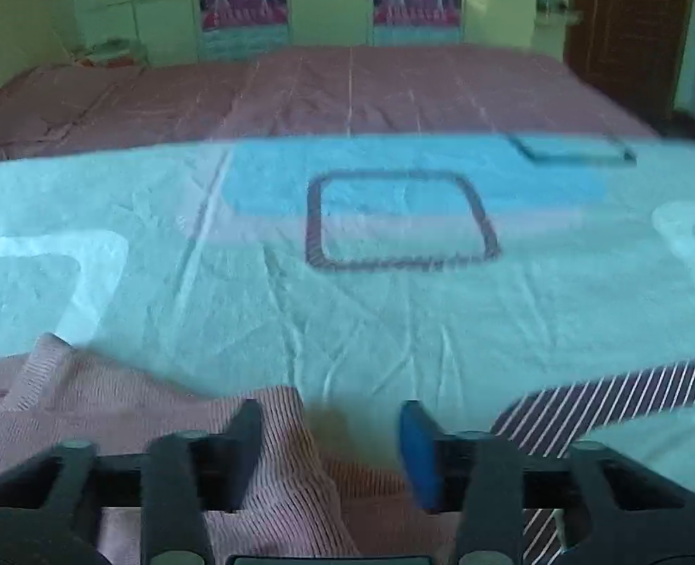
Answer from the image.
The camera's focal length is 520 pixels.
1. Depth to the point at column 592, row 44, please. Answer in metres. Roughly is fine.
2.4
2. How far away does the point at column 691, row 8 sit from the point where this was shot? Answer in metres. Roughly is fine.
2.3
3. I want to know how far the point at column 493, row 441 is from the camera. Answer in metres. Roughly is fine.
0.1
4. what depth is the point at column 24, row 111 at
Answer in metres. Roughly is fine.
1.3
